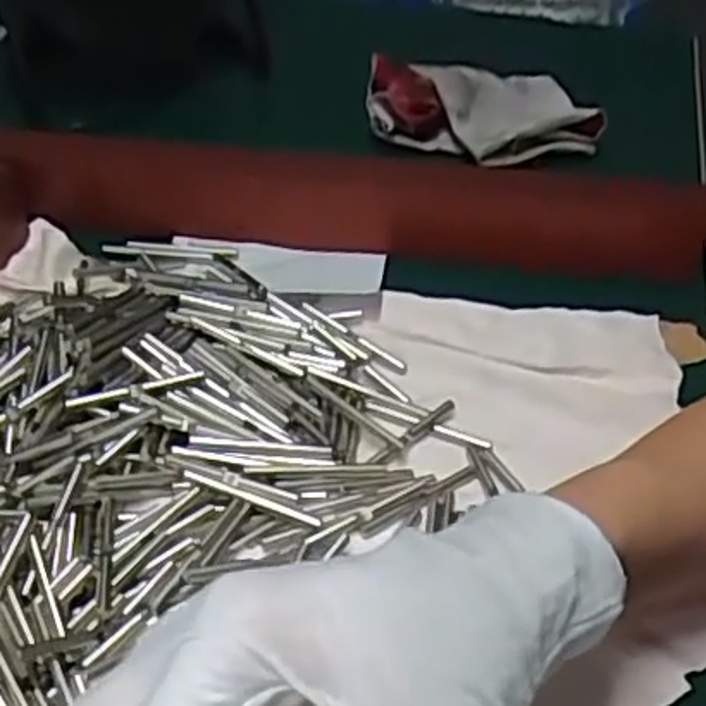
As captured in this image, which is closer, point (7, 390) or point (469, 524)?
point (469, 524)

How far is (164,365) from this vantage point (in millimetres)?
391

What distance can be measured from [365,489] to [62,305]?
0.150 m

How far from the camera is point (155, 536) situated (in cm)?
34.2

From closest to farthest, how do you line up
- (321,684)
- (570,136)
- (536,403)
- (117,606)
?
1. (321,684)
2. (117,606)
3. (536,403)
4. (570,136)

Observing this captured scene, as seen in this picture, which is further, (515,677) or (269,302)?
(269,302)

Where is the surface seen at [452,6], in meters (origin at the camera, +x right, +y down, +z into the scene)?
(0.124, -0.432, 1.319)

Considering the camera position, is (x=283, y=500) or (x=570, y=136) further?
(x=570, y=136)

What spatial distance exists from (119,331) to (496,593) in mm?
232

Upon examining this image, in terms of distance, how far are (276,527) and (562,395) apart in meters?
0.135

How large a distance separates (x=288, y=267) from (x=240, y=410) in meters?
0.120

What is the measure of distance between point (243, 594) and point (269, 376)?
20.0 cm

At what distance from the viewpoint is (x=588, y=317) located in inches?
17.74

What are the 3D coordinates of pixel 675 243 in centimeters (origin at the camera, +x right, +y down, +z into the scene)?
(14.9, -4.9, 46.9)

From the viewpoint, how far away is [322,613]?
8.11 inches

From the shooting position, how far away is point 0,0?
59.2cm

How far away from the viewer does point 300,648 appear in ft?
0.652

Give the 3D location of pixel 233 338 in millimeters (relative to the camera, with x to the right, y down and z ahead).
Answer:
(-49, -5, 412)

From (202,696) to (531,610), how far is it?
0.077 m

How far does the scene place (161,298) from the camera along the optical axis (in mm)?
431

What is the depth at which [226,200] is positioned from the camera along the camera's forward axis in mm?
476

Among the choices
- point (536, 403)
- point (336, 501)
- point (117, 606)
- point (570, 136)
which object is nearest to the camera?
point (117, 606)

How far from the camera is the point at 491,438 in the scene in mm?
390
